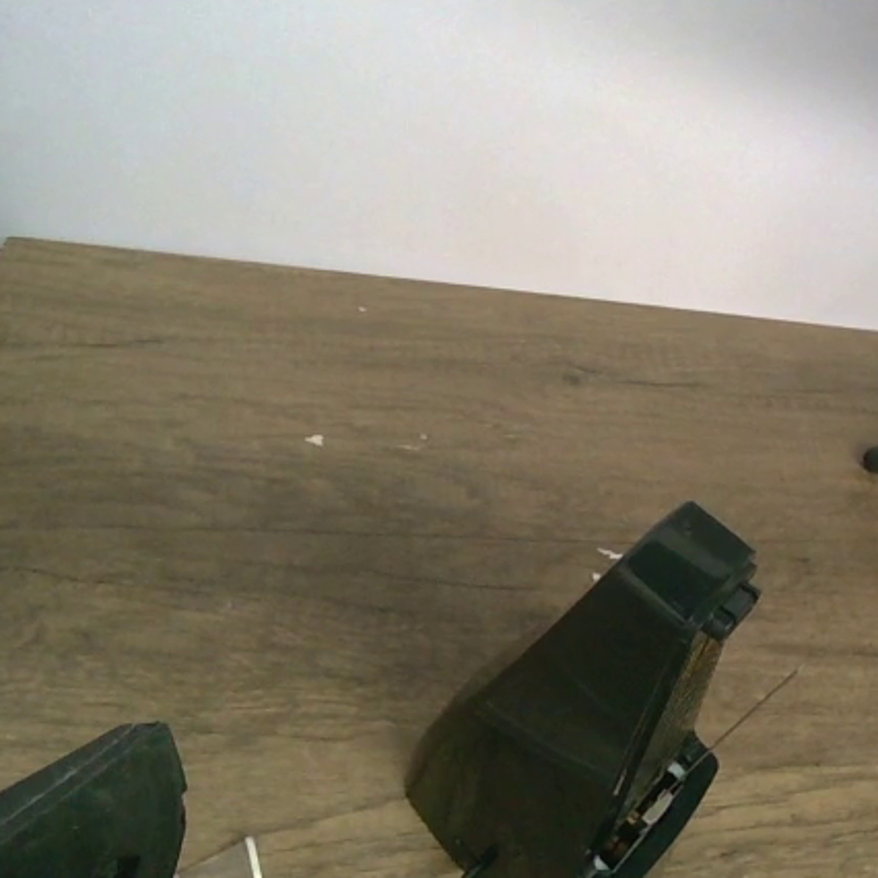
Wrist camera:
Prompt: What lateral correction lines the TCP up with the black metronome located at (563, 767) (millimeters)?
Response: About 6 millimeters to the right.

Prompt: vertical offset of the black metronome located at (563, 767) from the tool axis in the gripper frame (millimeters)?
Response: It's 123 millimeters down in the gripper's frame.

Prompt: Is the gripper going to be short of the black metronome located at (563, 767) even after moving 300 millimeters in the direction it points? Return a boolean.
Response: false

